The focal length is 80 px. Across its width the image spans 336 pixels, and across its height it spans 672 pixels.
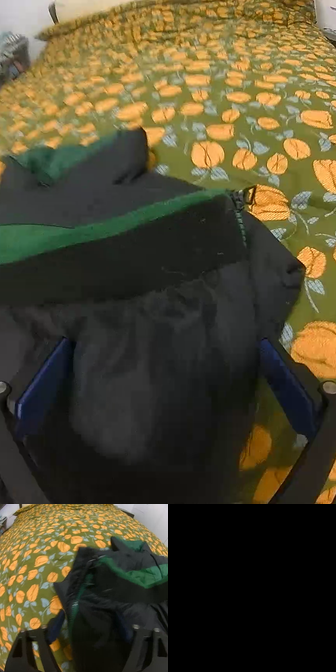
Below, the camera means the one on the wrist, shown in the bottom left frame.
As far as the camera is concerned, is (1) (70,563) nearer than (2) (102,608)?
No

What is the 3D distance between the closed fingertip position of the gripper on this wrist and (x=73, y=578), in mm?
73

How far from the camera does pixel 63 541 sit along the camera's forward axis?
25.3cm

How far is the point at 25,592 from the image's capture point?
0.565ft

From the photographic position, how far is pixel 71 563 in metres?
0.212

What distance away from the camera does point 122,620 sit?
0.277 ft

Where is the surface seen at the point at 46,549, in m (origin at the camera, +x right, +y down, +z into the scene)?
(-0.134, -0.137, 0.231)

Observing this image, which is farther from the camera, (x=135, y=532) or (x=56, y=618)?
(x=135, y=532)

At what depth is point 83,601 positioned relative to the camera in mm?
142

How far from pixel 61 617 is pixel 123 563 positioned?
6.73 inches

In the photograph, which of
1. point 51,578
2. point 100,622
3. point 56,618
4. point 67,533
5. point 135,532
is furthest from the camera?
point 135,532

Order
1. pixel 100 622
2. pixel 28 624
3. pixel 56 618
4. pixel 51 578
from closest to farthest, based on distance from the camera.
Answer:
pixel 56 618 → pixel 100 622 → pixel 28 624 → pixel 51 578

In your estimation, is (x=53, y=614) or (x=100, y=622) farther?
(x=53, y=614)

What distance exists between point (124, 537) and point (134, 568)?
0.253m

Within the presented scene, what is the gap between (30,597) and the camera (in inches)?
6.61

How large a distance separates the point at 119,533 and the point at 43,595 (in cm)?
42.4

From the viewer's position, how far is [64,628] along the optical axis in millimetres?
147

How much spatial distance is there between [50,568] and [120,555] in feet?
0.623

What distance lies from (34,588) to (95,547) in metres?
0.231

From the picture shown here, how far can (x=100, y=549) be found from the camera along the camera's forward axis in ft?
0.800

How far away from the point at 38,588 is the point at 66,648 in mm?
157

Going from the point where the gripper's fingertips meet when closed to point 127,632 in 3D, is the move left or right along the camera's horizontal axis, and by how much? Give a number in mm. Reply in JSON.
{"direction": "right", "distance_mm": 37}

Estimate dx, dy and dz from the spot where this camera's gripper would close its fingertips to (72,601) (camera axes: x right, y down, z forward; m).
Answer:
(-0.030, -0.012, 0.015)

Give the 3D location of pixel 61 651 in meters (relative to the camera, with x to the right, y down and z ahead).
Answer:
(-0.050, 0.135, 0.125)

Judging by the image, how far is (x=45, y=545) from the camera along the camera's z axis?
239mm

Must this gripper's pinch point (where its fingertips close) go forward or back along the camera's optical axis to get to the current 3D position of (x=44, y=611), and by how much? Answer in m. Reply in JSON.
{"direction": "forward", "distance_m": 0.029}

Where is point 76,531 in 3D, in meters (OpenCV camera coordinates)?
(-0.038, -0.248, 0.283)
